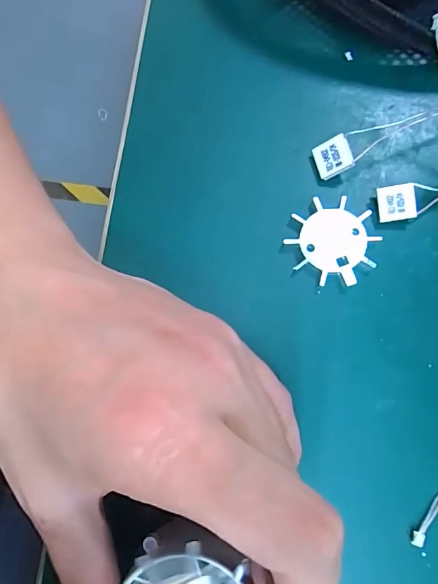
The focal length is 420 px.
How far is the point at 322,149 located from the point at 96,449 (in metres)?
0.157

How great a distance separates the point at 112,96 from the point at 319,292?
38.6 cm

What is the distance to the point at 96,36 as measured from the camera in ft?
1.314

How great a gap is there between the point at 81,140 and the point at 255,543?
50.9cm

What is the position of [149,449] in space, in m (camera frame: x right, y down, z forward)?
(-0.017, 0.038, 0.101)

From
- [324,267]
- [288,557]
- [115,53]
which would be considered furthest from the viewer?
[115,53]

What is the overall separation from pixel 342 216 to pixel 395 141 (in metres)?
0.049

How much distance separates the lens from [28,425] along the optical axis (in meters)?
0.120

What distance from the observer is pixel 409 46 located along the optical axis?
0.196 metres

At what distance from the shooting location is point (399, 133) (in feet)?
0.654

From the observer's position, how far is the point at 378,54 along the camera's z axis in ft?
0.662

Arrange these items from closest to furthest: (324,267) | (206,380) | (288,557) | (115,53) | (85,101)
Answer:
(288,557)
(206,380)
(324,267)
(115,53)
(85,101)

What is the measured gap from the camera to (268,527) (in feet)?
0.317

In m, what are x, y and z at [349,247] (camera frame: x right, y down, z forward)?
(0.058, -0.020, 0.186)

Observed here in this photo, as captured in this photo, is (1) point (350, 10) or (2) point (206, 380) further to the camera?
(1) point (350, 10)

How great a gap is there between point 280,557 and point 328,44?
0.699 ft

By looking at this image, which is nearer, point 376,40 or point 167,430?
point 167,430

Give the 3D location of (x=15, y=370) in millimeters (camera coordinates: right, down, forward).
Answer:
(-58, 22, 120)

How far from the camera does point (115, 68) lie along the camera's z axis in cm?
43.4

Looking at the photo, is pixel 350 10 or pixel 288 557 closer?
pixel 288 557

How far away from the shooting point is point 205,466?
10.0 cm

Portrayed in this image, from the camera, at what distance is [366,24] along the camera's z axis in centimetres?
19.2
